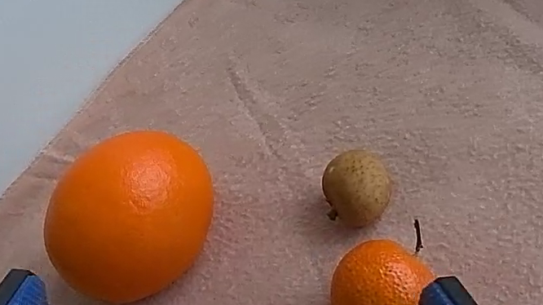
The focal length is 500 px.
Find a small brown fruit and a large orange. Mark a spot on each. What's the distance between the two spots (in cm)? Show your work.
Small brown fruit: at (355, 183), depth ~ 18.3 cm
Large orange: at (128, 217), depth ~ 18.0 cm
Offset across the image ~ 8.5 cm
Depth offset = 18.3 - 18.0 = 0.3 cm
Straight-line distance = sqrt(offset across the image**2 + depth offset**2) = sqrt(8.5**2 + 0.3**2) = 8.5 cm
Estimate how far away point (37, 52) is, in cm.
25.7
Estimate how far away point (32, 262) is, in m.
0.242
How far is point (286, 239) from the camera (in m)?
0.204
